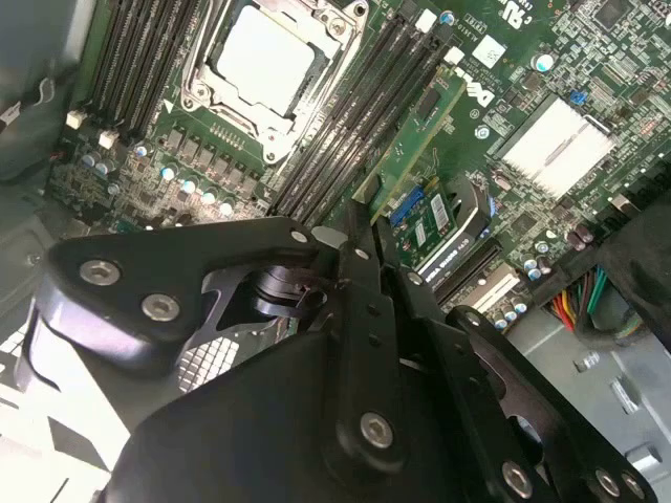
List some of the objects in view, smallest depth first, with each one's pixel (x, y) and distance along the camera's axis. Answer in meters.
- silver heatsink: [557, 146]; 0.222 m
- black RAM slot: [121, 49]; 0.227 m
- black RAM slot: [108, 52]; 0.228 m
- green computer motherboard: [493, 137]; 0.235 m
- black RAM slot: [353, 117]; 0.235 m
- black RAM slot: [127, 77]; 0.236 m
- black RAM slot: [139, 127]; 0.249 m
- black RAM slot: [491, 248]; 0.264 m

